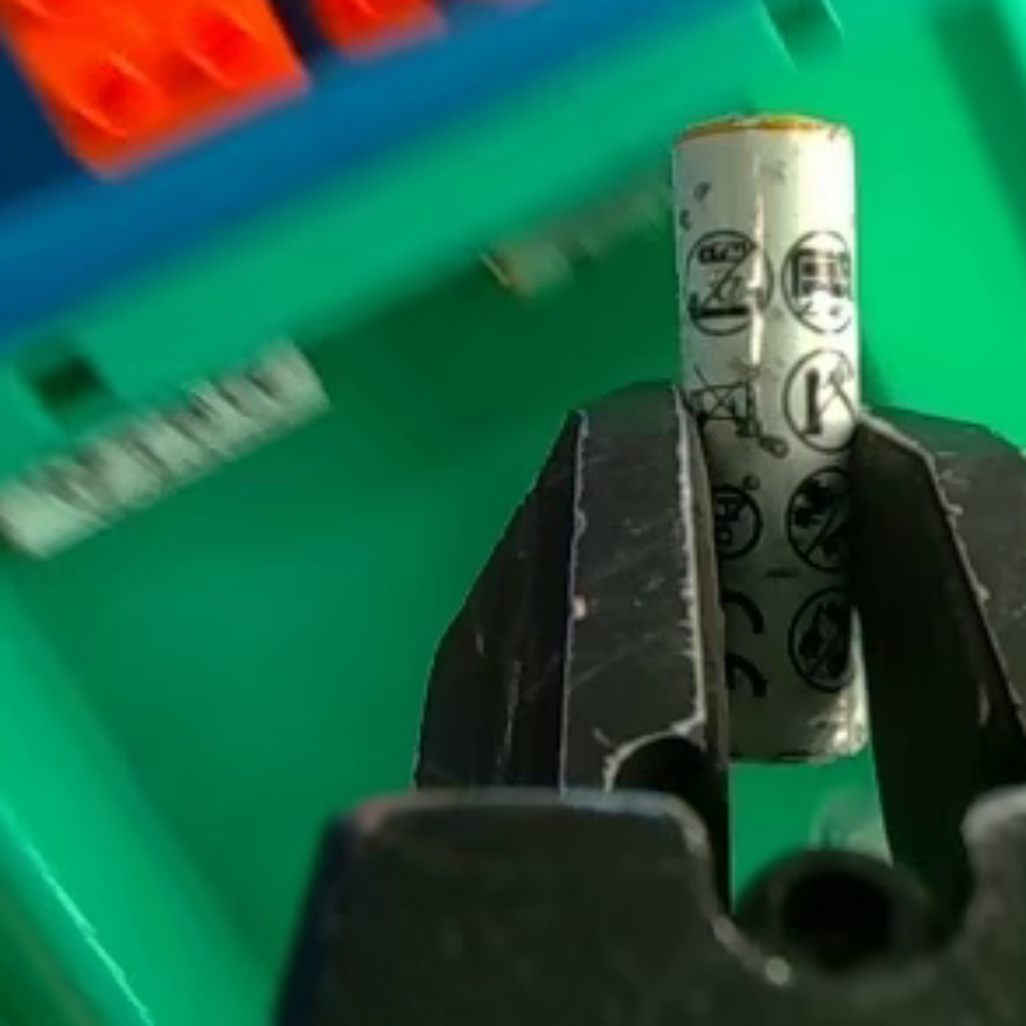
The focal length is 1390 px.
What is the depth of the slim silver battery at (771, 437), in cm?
10.4
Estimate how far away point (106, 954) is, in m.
0.152
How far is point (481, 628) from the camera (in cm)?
7.4
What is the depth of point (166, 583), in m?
0.171
